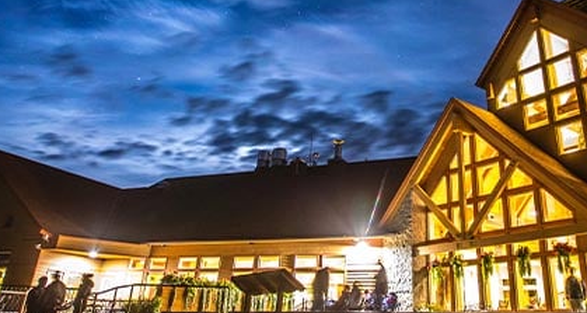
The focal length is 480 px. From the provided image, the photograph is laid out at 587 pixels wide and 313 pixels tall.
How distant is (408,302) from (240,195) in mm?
10965

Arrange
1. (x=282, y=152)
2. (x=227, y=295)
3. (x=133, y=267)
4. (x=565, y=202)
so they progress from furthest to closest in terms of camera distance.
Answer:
(x=282, y=152), (x=133, y=267), (x=227, y=295), (x=565, y=202)

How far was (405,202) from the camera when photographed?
16.5 meters

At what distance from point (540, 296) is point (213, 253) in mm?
13078

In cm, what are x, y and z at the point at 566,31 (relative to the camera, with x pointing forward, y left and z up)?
(1425, -894, 407)

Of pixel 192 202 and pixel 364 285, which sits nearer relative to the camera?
pixel 364 285

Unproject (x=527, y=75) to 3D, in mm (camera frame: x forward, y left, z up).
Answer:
(15425, -8140, 2808)

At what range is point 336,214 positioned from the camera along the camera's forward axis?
1981 cm

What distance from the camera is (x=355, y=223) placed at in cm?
1867

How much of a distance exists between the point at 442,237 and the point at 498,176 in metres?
2.73

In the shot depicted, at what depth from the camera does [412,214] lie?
16.1 meters

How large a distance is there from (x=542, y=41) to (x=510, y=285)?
26.8ft

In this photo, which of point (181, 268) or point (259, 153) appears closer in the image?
point (181, 268)

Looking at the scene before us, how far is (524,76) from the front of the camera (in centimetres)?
1550

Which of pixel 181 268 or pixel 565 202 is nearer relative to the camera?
pixel 565 202

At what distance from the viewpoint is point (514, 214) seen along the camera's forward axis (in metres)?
13.7

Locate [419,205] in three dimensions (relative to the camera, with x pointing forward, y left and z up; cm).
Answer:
(1630, -444, -172)

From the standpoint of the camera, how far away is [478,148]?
1505 centimetres

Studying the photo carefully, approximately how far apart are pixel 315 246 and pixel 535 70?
1055 cm

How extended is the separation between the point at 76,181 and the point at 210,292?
13977 mm

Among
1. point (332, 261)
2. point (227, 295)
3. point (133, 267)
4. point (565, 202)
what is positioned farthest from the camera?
point (133, 267)

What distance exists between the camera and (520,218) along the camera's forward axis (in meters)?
14.3

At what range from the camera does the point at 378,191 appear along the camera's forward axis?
67.6ft
